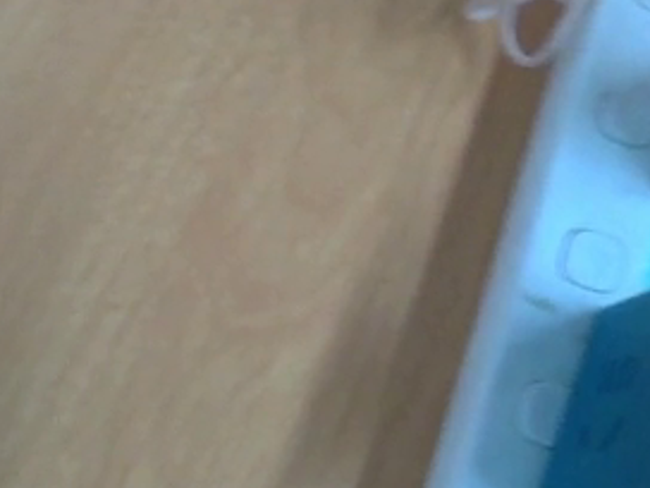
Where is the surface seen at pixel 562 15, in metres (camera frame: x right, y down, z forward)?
(0.067, -0.065, 0.270)

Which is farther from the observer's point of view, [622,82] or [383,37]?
[383,37]

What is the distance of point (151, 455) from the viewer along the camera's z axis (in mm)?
252

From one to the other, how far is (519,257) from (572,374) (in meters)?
0.032

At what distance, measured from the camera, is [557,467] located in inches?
8.75

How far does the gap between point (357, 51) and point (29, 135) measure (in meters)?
0.103

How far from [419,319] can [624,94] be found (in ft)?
0.272

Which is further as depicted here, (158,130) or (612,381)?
(158,130)

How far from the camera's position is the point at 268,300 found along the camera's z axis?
26.6cm

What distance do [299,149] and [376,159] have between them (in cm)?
2.3

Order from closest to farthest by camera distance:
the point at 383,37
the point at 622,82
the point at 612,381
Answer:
the point at 612,381 → the point at 622,82 → the point at 383,37

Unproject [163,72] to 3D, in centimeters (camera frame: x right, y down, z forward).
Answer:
(-4.9, -5.2, 28.1)

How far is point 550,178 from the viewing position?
0.252m

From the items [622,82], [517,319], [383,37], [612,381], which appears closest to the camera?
[612,381]

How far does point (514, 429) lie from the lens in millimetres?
233

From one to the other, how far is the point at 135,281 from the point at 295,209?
5.1cm

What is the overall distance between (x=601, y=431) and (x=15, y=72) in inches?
7.53

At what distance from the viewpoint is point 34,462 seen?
248 millimetres

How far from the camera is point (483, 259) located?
0.275m

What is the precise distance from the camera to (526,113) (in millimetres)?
289

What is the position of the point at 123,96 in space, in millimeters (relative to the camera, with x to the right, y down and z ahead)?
(-61, -44, 277)

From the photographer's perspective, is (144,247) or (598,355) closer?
(598,355)

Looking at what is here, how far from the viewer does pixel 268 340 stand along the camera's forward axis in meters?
0.263
